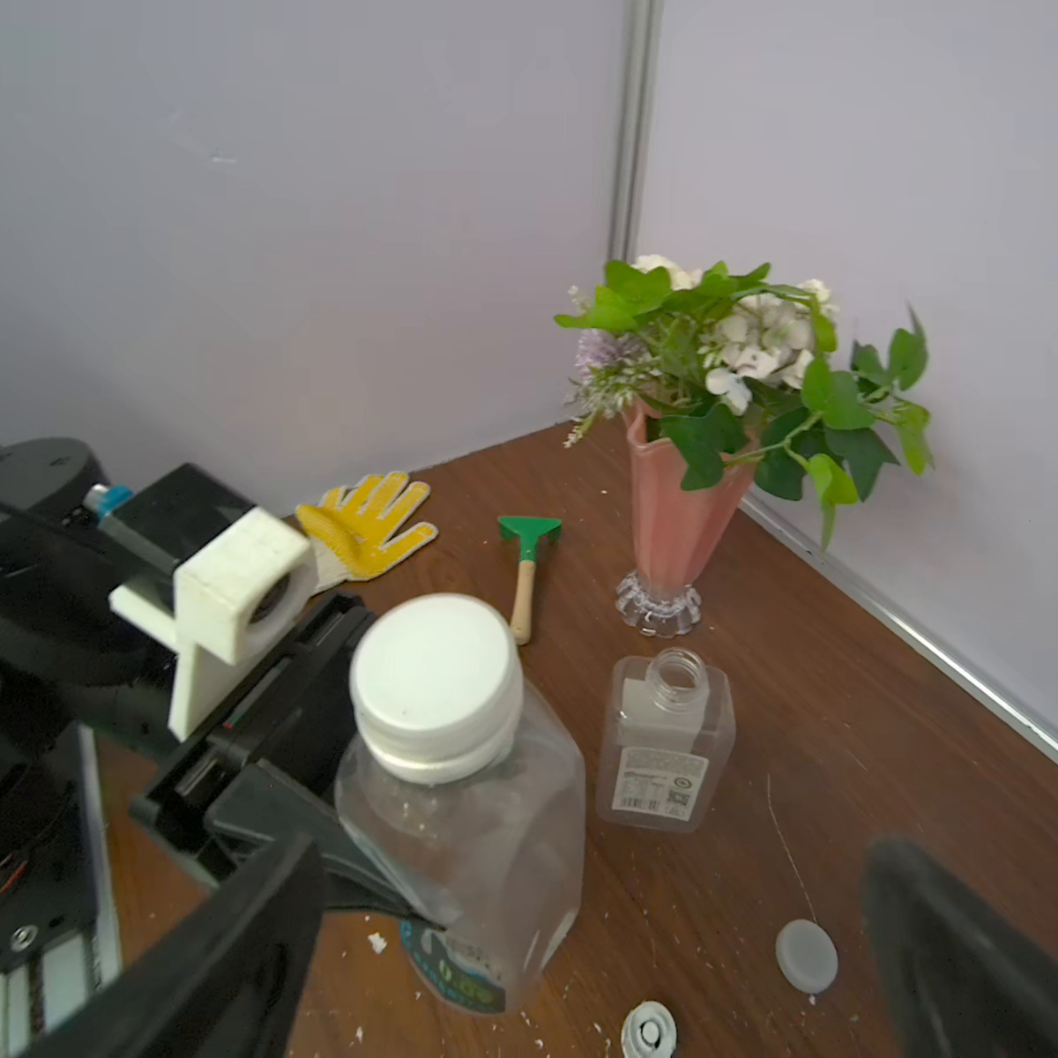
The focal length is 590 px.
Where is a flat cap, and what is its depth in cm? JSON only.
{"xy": [807, 953], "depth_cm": 42.4}
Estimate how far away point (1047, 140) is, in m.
0.43
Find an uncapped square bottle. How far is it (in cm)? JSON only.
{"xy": [664, 743], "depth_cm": 40.3}
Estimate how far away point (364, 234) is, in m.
0.65
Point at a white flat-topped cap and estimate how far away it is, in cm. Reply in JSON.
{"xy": [435, 676], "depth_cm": 14.1}
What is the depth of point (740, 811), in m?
0.50
